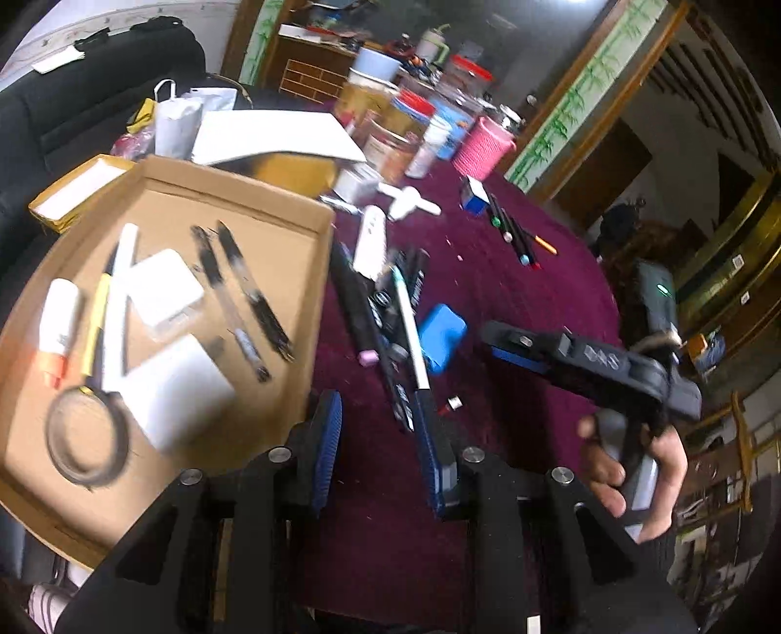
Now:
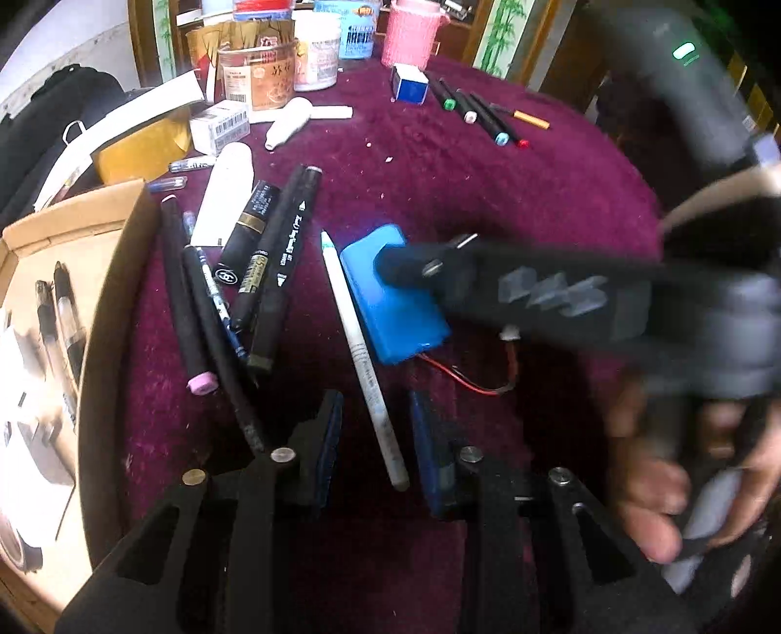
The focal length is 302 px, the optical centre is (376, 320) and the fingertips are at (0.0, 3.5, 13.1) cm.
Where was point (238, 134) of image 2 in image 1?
[370, 196]
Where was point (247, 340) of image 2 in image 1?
[394, 340]
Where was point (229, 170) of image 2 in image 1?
[373, 227]
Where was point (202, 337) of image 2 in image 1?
[371, 330]
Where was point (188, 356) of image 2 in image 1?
[361, 338]
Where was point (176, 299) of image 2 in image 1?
[353, 301]
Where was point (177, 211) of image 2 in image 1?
[337, 239]
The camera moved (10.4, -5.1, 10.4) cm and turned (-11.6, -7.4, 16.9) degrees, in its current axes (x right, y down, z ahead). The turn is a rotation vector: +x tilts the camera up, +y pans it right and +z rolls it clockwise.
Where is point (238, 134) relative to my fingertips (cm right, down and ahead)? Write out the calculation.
Match in image 1: (370, 196)
Lens distortion: too large to triangulate
Estimated depth ≈ 21.8 cm
Right of the camera ≈ -12.7 cm
Down from the camera ≈ -17.2 cm
From the fingertips = (right, down, depth) − fingertips = (-12.7, -17.2, 21.8) − (0.0, 3.5, 13.1) = (-12.7, -20.7, 8.7) cm
Between the fingers? no
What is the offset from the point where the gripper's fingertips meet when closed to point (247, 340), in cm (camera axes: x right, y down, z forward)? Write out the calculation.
Match in image 1: (394, 340)
Lens distortion: small
Corrected for the turn = (394, 340) rotated by (11.6, 7.4, -16.9) degrees = (430, 267)
Parallax in x = 430 − 247 = 183 px
Pixels from centre = 430 − 376 = 54 px
Depth = (focal length × move right − pixels from centre × move ahead) / parallax = (302 × 10.4 − 54 × 10.4) / 183 = (3140.8 − 561.6) / 183 = 2579.2 / 183 = 14.1 cm
Right of the camera ≈ -6.4 cm
Down from the camera ≈ 1.0 cm
From the fingertips = (right, down, depth) − fingertips = (-6.4, 1.0, 14.1) − (0.0, 3.5, 13.1) = (-6.4, -2.5, 1.0) cm
Between the fingers? no
